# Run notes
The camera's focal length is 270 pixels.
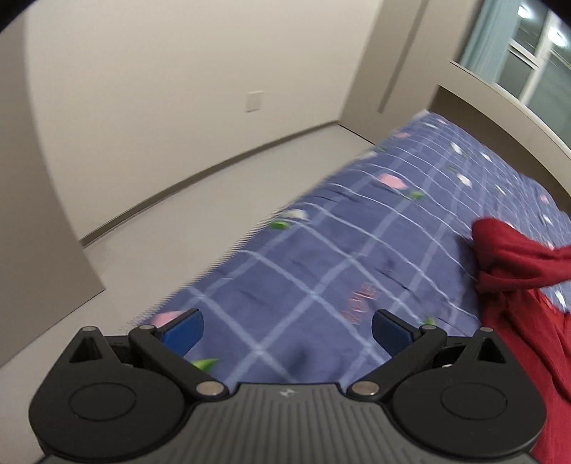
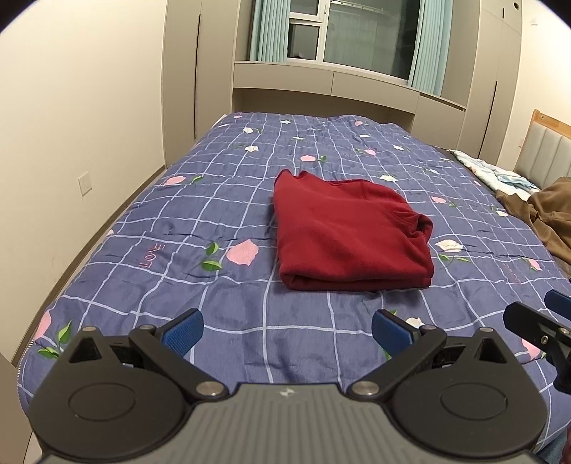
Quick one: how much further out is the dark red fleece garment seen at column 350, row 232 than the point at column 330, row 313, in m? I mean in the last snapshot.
My estimate is 0.053 meters.
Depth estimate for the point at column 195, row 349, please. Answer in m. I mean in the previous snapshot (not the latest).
It's 0.174 meters away.
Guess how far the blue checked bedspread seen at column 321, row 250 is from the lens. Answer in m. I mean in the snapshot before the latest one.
0.267 meters from the camera.
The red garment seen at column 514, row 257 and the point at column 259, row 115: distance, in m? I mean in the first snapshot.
It comes to 1.159 meters.
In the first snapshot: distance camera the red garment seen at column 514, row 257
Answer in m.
0.262 meters or so.
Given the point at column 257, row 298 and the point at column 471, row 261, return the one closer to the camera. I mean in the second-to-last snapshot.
Going with the point at column 257, row 298.
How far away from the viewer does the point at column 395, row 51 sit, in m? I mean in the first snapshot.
Close to 1.264 meters.
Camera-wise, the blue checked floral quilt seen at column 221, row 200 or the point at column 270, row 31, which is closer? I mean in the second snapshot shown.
The blue checked floral quilt seen at column 221, row 200, it seems.
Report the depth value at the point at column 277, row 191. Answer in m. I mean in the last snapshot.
Roughly 0.384 meters.
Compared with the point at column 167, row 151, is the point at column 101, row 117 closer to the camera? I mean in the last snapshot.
yes
